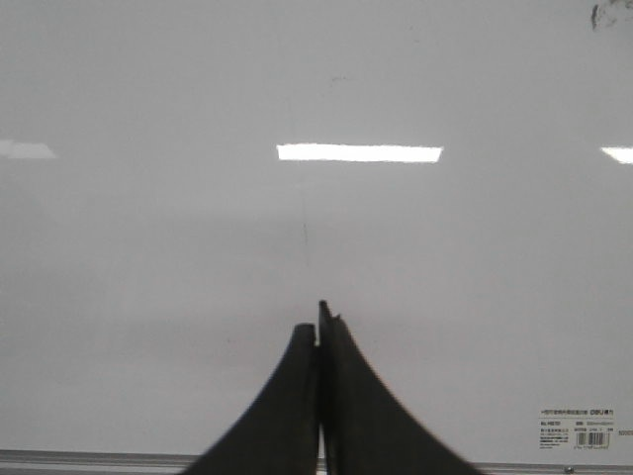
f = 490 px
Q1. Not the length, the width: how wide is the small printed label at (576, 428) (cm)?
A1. 2.8 cm

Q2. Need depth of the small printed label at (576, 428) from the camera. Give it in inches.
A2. 12.8 in

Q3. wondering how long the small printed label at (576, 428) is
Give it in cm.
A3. 5.1 cm

